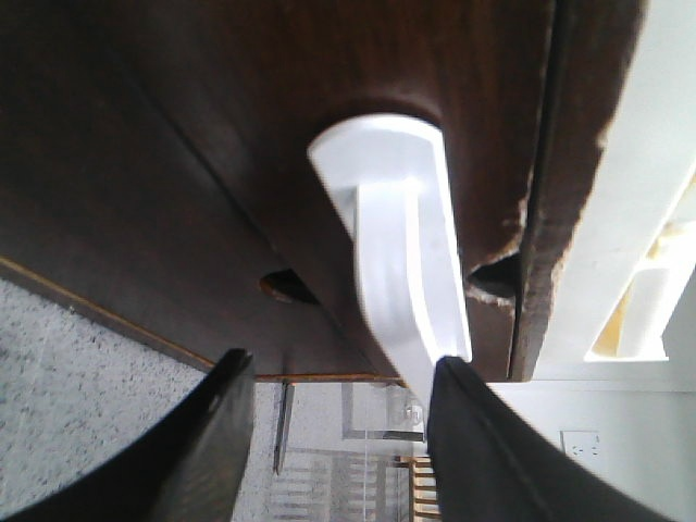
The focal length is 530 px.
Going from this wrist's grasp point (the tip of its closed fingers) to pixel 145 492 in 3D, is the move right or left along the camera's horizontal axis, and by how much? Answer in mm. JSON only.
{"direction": "left", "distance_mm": 24}

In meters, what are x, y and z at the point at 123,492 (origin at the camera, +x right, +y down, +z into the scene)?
(-0.027, 0.030, 0.064)

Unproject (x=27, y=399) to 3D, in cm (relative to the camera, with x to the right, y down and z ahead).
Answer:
(-12.9, 6.4, 21.7)

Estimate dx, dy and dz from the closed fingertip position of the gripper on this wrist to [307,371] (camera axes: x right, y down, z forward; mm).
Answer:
(-26, 51, 224)

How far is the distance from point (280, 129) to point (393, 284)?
0.043 meters

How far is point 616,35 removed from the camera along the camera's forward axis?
89 mm

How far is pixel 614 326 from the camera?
0.266 m

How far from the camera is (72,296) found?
0.738ft

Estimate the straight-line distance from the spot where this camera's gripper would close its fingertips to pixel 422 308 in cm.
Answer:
2.9

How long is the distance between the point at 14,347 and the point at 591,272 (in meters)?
0.224

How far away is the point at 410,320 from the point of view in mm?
129

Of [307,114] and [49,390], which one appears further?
[49,390]

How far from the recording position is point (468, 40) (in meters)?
0.091

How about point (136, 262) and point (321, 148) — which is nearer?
point (321, 148)

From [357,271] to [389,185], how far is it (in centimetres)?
2.1

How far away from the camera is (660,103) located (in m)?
0.115

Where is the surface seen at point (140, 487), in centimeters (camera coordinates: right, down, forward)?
(-2.5, 3.0, 6.6)

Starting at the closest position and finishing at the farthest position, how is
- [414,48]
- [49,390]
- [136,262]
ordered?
[414,48] → [136,262] → [49,390]

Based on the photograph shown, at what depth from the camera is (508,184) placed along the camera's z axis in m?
0.131

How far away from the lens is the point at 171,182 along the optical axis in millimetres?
139

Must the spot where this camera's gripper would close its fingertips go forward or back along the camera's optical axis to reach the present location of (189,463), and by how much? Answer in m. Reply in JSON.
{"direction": "back", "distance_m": 0.045}

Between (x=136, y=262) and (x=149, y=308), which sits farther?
(x=149, y=308)

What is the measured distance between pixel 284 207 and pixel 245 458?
0.218 ft

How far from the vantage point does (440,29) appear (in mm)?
90

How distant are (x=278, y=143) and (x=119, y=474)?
75 millimetres

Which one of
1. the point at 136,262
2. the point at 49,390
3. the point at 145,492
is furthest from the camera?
the point at 49,390

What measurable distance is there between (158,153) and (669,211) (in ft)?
0.469
